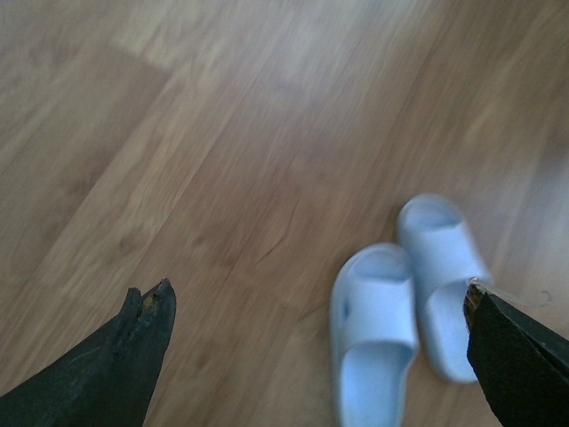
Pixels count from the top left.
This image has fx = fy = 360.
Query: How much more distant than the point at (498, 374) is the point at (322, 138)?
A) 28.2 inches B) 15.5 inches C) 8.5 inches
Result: B)
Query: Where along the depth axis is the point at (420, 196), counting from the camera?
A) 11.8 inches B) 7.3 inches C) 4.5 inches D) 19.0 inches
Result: D)
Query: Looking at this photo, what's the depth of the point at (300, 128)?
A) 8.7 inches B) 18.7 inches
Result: B)
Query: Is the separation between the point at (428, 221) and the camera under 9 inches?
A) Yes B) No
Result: B)
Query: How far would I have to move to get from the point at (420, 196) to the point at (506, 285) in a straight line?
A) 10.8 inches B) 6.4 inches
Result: B)
